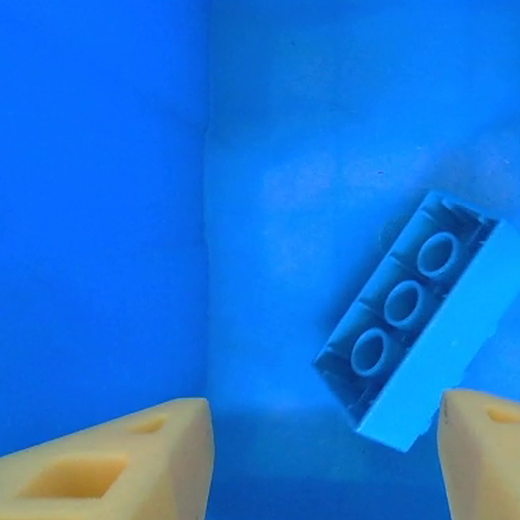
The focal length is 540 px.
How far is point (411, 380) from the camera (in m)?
0.136
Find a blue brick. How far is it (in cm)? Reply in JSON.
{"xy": [458, 265], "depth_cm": 13.7}
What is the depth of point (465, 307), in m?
0.135
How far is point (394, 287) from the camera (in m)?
0.153
